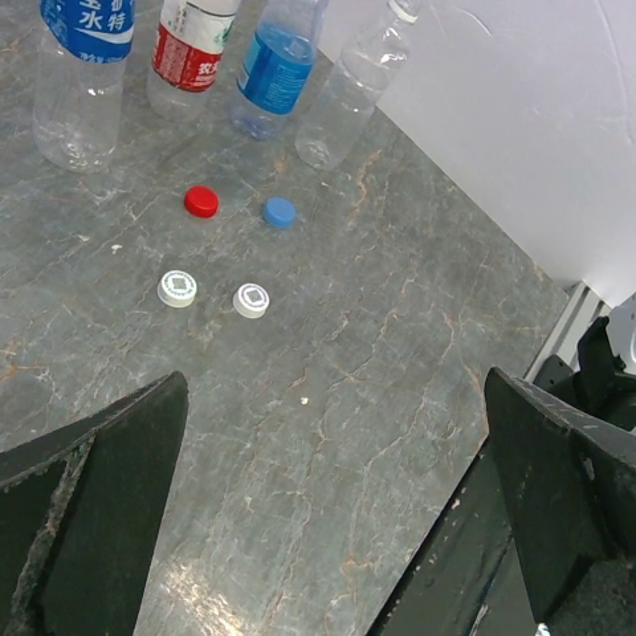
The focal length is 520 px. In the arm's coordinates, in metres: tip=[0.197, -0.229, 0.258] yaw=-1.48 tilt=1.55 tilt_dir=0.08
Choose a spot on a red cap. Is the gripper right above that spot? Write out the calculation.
Red cap: at (199, 202)
Where the gripper would land: (162, 570)
Error right in the image ≈ -0.036 m (measured parallel to the ground, though from here the point appears right of the landing spot)
Error up in the image ≈ 0.315 m
Image right, in the arm's axes = (cos(yaw), sin(yaw)) = (cos(-1.48), sin(-1.48)) = (0.091, -0.996)
Image up, in the arm's axes = (-sin(yaw), cos(yaw)) = (0.996, 0.091)
Move = error right * image right + error up * image up = -0.036 * (0.091, -0.996) + 0.315 * (0.996, 0.091) = (0.310, 0.065) m
Target = tip + move = (0.197, -0.229) + (0.310, 0.065) = (0.507, -0.164) m
Distance to move = sqrt(0.310^2 + 0.065^2) = 0.317 m
Lined up (within 0.02 m)? 0.317 >= 0.02, so no
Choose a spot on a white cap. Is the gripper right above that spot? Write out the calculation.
White cap: at (249, 298)
Where the gripper would land: (162, 570)
Error right in the image ≈ 0.027 m
Error up in the image ≈ 0.220 m
Image right, in the arm's axes = (cos(yaw), sin(yaw)) = (cos(-1.48), sin(-1.48)) = (0.091, -0.996)
Image up, in the arm's axes = (-sin(yaw), cos(yaw)) = (0.996, 0.091)
Move = error right * image right + error up * image up = 0.027 * (0.091, -0.996) + 0.220 * (0.996, 0.091) = (0.222, -0.007) m
Target = tip + move = (0.197, -0.229) + (0.222, -0.007) = (0.419, -0.236) m
Distance to move = sqrt(0.222^2 + (-0.007)^2) = 0.222 m
Lined up (within 0.02 m)? 0.222 >= 0.02, so no
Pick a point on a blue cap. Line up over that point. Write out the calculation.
Blue cap: at (278, 212)
Where the gripper would land: (162, 570)
Error right in the image ≈ 0.043 m
Error up in the image ≈ 0.341 m
Image right, in the arm's axes = (cos(yaw), sin(yaw)) = (cos(-1.48), sin(-1.48)) = (0.091, -0.996)
Image up, in the arm's axes = (-sin(yaw), cos(yaw)) = (0.996, 0.091)
Move = error right * image right + error up * image up = 0.043 * (0.091, -0.996) + 0.341 * (0.996, 0.091) = (0.344, -0.012) m
Target = tip + move = (0.197, -0.229) + (0.344, -0.012) = (0.541, -0.241) m
Distance to move = sqrt(0.344^2 + (-0.012)^2) = 0.344 m
Lined up already (within 0.02 m)? 0.344 >= 0.02, so no
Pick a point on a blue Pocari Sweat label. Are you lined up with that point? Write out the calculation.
Blue Pocari Sweat label: at (93, 29)
Where the gripper would land: (162, 570)
Error right in the image ≈ -0.141 m
Error up in the image ≈ 0.300 m
Image right, in the arm's axes = (cos(yaw), sin(yaw)) = (cos(-1.48), sin(-1.48)) = (0.091, -0.996)
Image up, in the arm's axes = (-sin(yaw), cos(yaw)) = (0.996, 0.091)
Move = error right * image right + error up * image up = -0.141 * (0.091, -0.996) + 0.300 * (0.996, 0.091) = (0.286, 0.168) m
Target = tip + move = (0.197, -0.229) + (0.286, 0.168) = (0.483, -0.061) m
Distance to move = sqrt(0.286^2 + 0.168^2) = 0.332 m
Lined up (within 0.02 m)? 0.332 >= 0.02, so no
